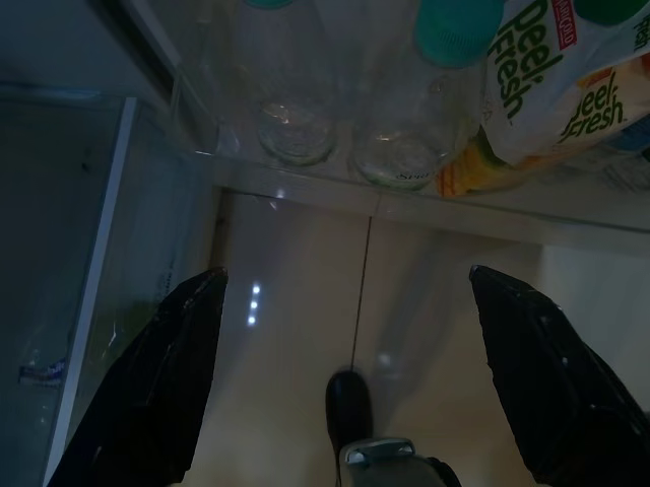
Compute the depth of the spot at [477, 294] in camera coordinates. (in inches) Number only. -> 4.2
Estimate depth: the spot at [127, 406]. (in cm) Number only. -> 6.6
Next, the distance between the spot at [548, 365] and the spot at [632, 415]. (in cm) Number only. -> 1.3
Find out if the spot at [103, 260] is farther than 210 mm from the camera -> Yes
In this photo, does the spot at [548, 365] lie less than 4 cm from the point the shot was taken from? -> No
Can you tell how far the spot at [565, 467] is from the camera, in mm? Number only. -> 72
